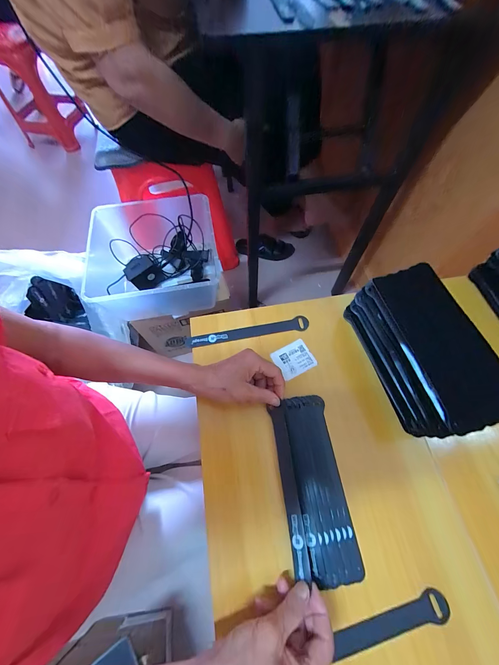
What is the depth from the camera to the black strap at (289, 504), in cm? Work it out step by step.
Edges: (276, 407), (303, 580)
Actual span across the view ≈ 21.6 cm
Span in pixels = √((303 − 276)² + (580 − 407)²) = 175 px
Focal length ≈ 250 px
Distance = focal length × actual span / span in pixels = 250 × 21.6 / 175 = 30.9 cm
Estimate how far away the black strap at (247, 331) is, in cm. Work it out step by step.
Edges: (186, 341), (309, 322)
Actual span across the view ≈ 20.2 cm
Span in pixels = √((309 − 186)² + (341 − 322)²) = 124 px
Distance = focal length × actual span / span in pixels = 250 × 20.2 / 124 = 40.7 cm
